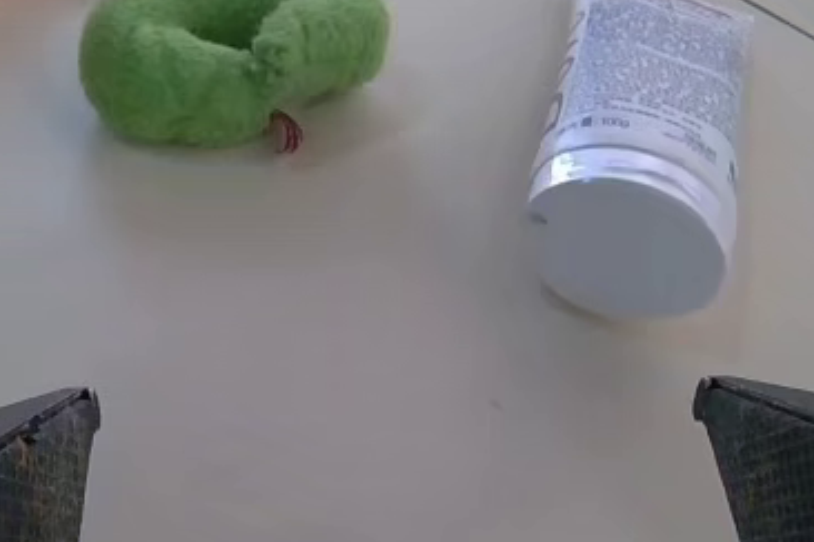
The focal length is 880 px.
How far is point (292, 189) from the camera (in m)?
0.196
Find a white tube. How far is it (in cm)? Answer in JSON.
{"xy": [634, 163], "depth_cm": 17.4}
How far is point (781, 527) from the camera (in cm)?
8.4
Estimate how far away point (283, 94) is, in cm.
20.1
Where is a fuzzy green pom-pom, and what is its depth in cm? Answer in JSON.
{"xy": [196, 47], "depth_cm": 19.4}
